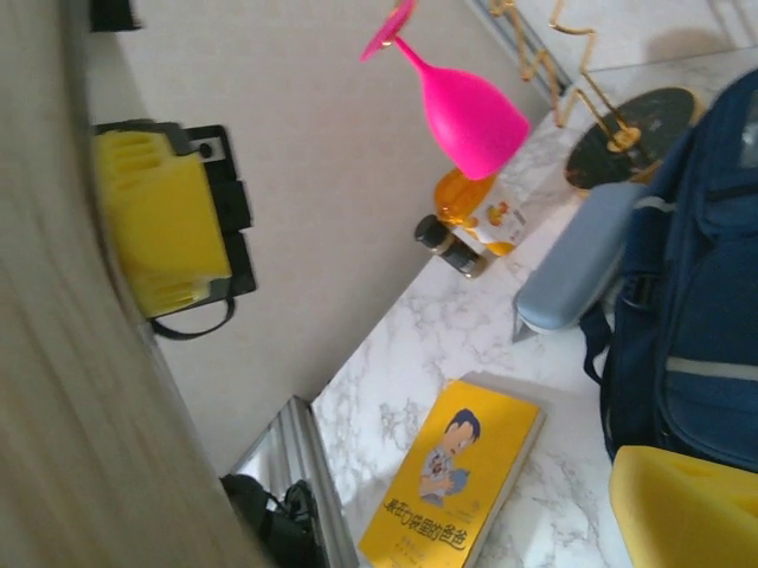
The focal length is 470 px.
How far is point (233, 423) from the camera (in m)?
0.854
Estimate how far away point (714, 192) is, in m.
0.359
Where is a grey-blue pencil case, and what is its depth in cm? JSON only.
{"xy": [580, 262], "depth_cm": 45.5}
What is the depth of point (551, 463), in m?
0.401
